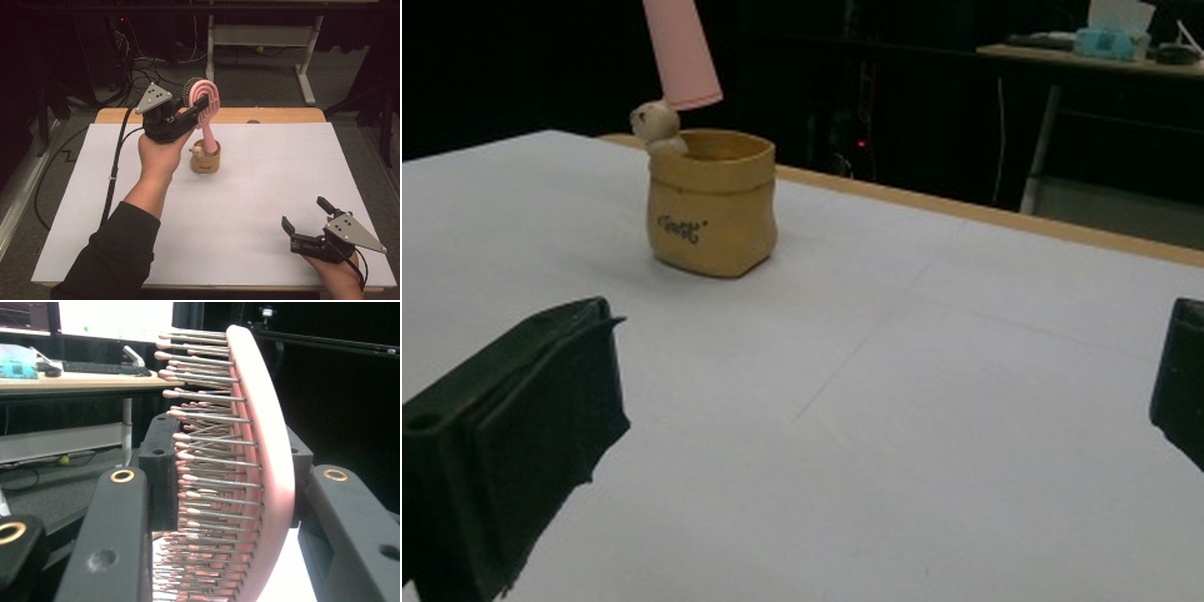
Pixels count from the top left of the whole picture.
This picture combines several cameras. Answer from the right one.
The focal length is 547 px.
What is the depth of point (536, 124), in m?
1.301
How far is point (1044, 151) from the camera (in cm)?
156.4
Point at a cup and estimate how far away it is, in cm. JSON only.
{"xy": [711, 202], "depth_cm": 31.9}
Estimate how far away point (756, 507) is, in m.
0.197
